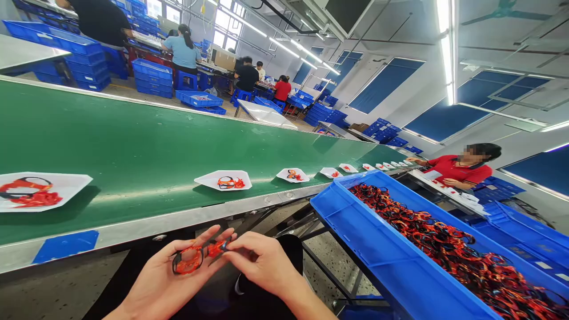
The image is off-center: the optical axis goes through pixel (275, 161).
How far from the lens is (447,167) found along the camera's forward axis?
5.088 feet

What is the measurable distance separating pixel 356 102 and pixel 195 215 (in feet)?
30.201

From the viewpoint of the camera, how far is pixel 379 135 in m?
6.002

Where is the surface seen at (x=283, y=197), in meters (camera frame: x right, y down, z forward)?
(0.023, 0.141, 0.405)

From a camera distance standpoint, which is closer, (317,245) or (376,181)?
(376,181)

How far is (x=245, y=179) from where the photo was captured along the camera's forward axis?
394mm

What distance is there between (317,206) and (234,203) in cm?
24.5

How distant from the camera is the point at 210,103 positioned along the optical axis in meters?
2.327

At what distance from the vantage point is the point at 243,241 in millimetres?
230

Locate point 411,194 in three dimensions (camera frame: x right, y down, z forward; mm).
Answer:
(536, 176, 545)

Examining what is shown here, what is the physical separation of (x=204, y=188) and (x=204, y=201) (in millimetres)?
51

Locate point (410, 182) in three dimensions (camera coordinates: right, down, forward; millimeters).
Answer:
(1497, 315, 1540)

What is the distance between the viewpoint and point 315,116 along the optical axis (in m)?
4.472

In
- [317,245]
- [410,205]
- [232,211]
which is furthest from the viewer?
[317,245]

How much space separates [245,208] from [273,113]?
5.682 metres

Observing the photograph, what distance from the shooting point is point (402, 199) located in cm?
56.3

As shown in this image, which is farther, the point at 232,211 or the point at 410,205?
the point at 410,205

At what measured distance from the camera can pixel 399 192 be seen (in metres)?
0.569

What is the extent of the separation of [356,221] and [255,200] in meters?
0.259

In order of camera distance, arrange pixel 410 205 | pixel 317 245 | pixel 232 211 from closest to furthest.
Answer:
pixel 232 211 < pixel 410 205 < pixel 317 245

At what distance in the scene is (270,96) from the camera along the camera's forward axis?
4848mm

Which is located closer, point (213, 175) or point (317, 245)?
point (213, 175)

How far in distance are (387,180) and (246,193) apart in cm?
60.1
